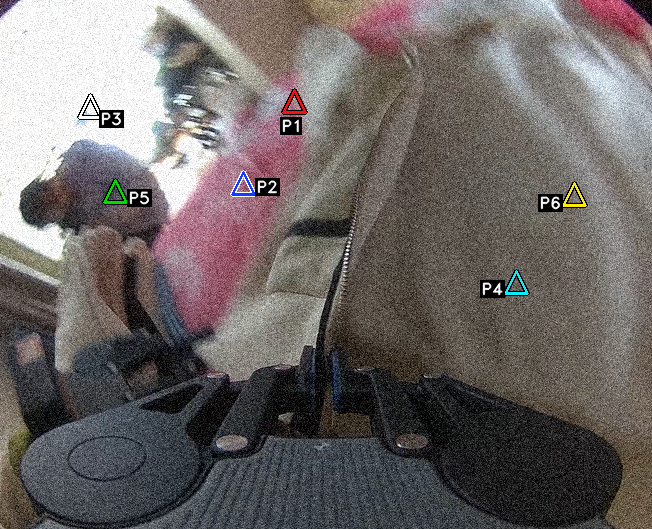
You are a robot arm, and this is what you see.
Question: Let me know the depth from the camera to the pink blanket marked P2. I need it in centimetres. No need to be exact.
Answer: 44

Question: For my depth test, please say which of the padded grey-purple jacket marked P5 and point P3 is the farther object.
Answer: point P3

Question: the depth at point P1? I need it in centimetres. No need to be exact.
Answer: 48

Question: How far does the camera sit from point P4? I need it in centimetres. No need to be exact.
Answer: 19

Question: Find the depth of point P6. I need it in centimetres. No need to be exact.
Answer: 18

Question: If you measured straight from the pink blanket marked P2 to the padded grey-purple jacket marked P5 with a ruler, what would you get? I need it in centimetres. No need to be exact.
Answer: 74

